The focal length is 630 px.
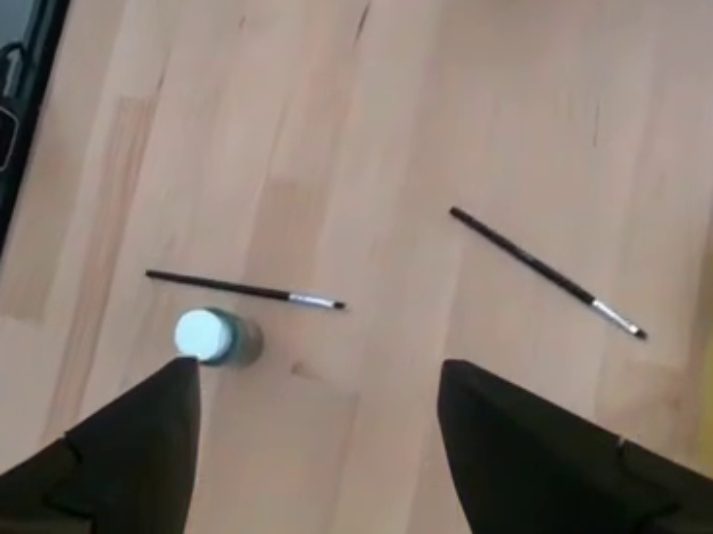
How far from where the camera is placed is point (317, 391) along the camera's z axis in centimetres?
41.8

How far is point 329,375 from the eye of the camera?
1.376 ft

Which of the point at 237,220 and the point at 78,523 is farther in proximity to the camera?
the point at 237,220

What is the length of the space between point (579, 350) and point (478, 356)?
6.1 cm

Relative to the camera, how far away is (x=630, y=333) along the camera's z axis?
1.359 ft

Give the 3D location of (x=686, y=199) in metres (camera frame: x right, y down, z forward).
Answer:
(0.203, -0.042, 0.425)

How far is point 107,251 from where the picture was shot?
1.447ft

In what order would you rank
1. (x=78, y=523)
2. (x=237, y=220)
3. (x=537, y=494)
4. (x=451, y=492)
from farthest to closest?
(x=237, y=220)
(x=451, y=492)
(x=537, y=494)
(x=78, y=523)

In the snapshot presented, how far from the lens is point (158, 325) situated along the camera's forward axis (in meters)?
0.431

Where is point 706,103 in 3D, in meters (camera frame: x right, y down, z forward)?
(0.218, -0.103, 0.434)

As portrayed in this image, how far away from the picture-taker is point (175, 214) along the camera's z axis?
0.442 meters

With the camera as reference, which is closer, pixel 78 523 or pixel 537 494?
pixel 78 523

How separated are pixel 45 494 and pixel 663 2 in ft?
1.610

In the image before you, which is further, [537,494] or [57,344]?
[57,344]

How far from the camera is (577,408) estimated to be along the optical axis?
40.9cm

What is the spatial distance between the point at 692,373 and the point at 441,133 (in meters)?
0.214

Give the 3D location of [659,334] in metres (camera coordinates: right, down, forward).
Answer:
(0.183, 0.042, 0.413)

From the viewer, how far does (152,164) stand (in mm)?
449

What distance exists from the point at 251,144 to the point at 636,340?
0.281 metres

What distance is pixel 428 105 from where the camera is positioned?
0.444m

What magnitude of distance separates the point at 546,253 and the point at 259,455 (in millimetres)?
229

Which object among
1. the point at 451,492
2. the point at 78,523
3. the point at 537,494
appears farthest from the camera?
the point at 451,492

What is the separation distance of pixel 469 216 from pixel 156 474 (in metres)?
0.374
